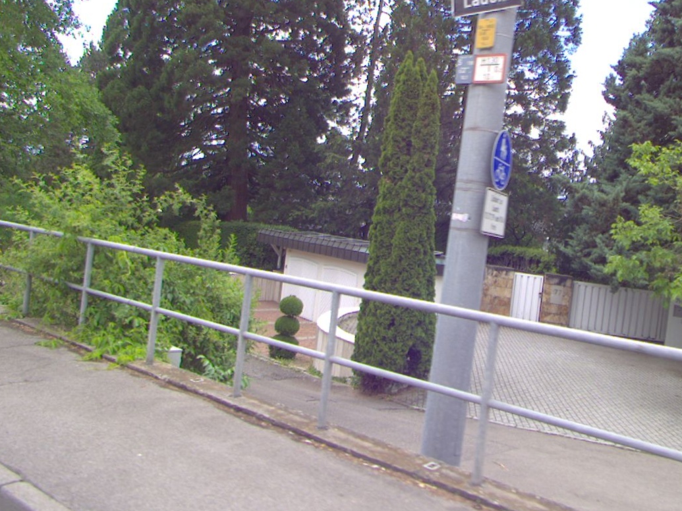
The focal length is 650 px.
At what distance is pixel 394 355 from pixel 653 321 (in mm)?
11609

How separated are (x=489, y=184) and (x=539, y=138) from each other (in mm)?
19975

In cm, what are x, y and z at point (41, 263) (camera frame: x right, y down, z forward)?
(-326, 9, 773)

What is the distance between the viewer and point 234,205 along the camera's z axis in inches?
1389

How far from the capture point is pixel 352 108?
1179 inches

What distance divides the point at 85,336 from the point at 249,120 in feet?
99.0

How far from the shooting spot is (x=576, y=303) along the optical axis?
64.1ft

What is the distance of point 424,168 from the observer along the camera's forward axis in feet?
37.3

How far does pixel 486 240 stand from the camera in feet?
15.0

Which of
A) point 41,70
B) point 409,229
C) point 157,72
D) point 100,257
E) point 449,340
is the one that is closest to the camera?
point 449,340

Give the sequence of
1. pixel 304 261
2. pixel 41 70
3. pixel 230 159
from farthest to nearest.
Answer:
pixel 230 159
pixel 304 261
pixel 41 70

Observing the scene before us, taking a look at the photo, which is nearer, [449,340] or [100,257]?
[449,340]

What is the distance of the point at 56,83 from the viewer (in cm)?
1681

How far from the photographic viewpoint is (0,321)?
7838 mm

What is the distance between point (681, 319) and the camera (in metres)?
17.8

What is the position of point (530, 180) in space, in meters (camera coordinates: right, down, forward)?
(7.65, -2.94, 25.49)

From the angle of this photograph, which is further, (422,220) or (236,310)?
(422,220)

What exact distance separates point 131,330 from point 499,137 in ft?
14.9

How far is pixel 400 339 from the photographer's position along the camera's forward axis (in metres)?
11.3

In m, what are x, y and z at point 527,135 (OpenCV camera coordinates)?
(8.25, -5.09, 27.90)

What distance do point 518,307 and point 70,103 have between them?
1343cm

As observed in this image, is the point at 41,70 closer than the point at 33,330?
No

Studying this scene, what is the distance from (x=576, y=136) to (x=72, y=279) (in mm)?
21836
